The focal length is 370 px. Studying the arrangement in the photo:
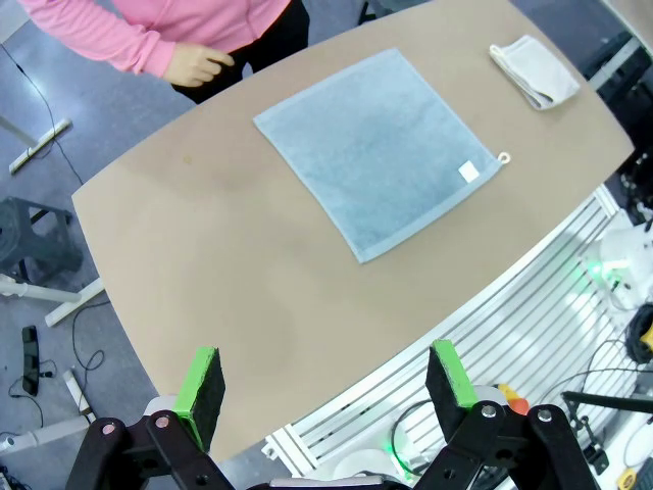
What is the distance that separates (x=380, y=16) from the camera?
141.8cm

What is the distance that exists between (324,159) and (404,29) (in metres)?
0.394

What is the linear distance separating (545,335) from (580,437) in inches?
11.46

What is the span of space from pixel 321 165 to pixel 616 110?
6.996ft

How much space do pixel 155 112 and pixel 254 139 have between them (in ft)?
4.353

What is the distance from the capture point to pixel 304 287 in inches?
24.03

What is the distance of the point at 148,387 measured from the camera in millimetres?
1403

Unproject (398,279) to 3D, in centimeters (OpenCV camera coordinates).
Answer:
(12.3, 4.5, 61.4)

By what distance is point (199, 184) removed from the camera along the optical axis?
0.646m

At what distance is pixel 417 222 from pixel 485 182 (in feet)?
0.538

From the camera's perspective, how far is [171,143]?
66.3 cm

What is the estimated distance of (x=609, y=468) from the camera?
606mm

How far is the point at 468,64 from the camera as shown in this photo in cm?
71.0

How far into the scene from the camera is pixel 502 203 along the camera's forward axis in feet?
2.115

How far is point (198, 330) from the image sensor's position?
0.593 m

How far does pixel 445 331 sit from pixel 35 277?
6.187 ft

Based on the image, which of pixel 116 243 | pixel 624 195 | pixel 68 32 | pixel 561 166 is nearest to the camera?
pixel 68 32

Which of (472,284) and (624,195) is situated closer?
(472,284)

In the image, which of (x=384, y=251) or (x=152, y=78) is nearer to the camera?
(x=384, y=251)

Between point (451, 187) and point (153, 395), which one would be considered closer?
point (451, 187)

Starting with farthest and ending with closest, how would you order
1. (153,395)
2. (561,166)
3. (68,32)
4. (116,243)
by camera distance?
1. (153,395)
2. (561,166)
3. (116,243)
4. (68,32)

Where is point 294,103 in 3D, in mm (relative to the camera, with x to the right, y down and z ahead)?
(-60, -288, 680)

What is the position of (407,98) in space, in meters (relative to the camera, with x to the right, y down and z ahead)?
(0.164, -0.307, 0.686)
